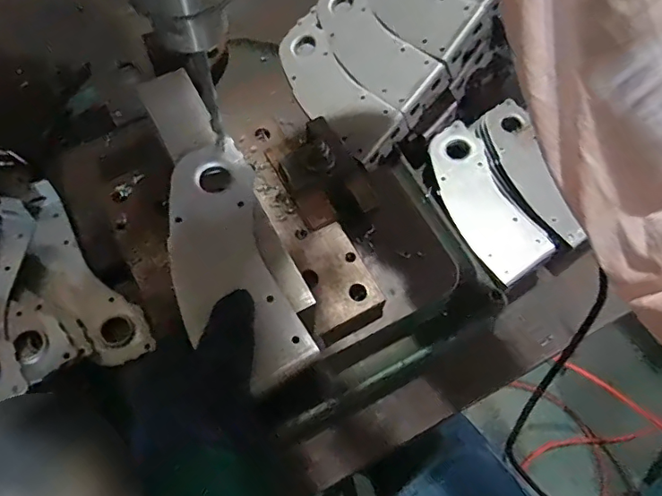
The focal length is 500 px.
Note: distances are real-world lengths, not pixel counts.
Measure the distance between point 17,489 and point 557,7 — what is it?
500 mm

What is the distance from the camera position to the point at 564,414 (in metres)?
1.189

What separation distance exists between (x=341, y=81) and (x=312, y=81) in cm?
3.2

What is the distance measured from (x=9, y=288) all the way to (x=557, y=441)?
3.821ft

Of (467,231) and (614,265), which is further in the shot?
(467,231)

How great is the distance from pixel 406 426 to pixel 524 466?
832 mm

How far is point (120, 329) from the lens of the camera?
1.351 ft

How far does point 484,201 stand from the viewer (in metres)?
0.513

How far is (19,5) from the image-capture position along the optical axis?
63.3 centimetres

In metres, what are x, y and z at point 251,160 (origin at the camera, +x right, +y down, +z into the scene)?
(-0.074, -0.081, 0.464)

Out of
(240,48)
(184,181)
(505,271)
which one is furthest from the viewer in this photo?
(240,48)

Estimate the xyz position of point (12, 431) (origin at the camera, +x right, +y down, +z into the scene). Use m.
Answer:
(-0.268, 0.154, 0.417)

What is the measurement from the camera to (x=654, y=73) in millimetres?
217

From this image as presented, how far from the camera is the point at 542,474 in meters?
1.128

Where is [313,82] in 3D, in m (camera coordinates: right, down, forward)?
(-0.019, -0.173, 0.527)

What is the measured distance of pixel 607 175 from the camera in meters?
0.253

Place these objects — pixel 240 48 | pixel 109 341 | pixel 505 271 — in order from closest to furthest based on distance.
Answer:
pixel 109 341, pixel 505 271, pixel 240 48

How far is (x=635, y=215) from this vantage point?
0.825 ft

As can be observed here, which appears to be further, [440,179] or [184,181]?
[440,179]

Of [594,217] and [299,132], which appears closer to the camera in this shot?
[594,217]

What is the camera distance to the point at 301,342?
296mm

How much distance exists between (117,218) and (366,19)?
0.325 m

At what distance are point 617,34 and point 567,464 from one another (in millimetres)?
1160
